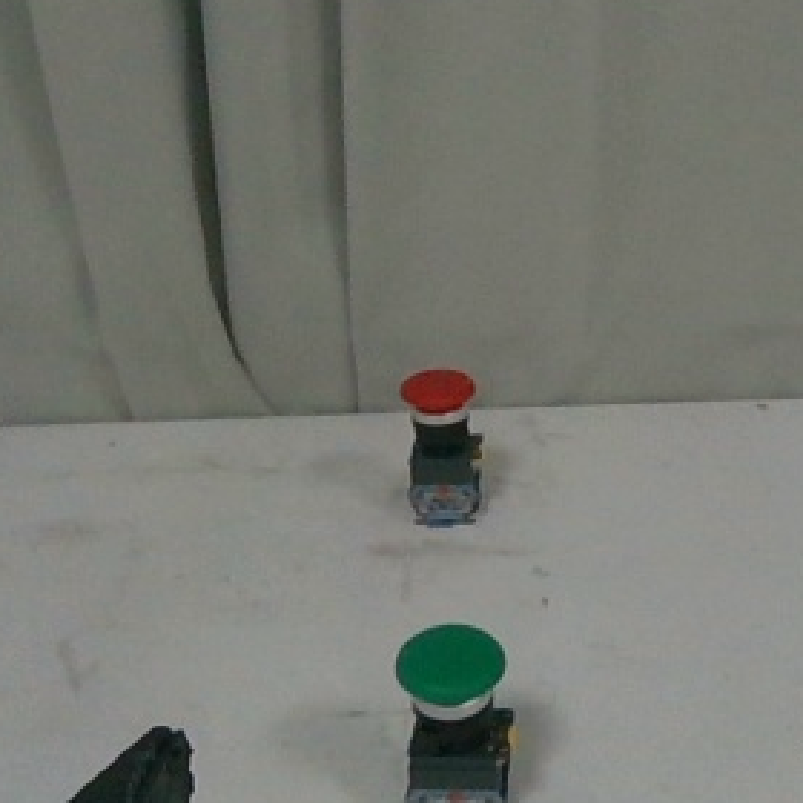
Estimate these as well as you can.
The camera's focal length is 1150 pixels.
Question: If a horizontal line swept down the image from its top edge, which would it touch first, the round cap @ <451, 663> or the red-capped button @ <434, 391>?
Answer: the red-capped button

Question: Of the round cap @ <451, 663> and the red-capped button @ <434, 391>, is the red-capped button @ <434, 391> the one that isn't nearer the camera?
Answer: yes

